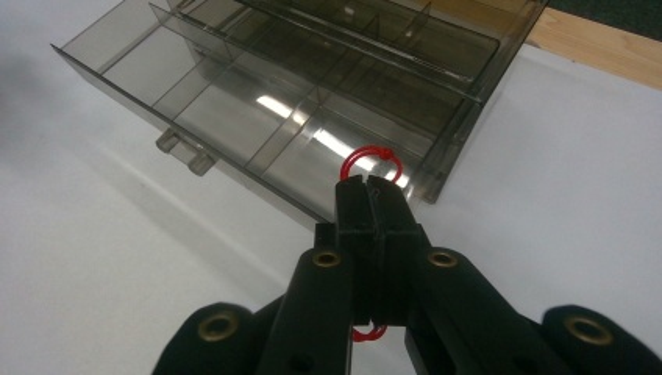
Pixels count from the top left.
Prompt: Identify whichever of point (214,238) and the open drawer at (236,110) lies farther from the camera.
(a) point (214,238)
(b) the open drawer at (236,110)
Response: b

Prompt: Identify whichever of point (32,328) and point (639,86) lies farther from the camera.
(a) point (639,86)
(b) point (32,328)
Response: a

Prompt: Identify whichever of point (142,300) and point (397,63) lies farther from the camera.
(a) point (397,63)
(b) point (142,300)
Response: b

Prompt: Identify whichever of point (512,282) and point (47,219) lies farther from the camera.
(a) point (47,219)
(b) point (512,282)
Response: a

